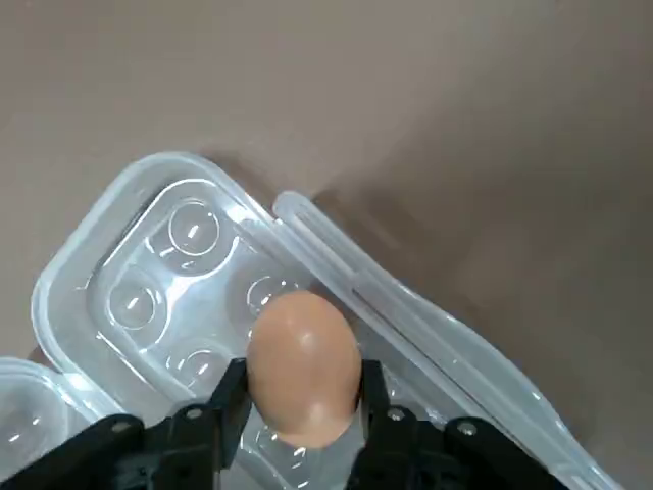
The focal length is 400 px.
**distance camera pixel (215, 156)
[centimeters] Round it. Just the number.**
17

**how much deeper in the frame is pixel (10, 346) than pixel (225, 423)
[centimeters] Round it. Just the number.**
8

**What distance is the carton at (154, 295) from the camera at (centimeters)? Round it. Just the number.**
18

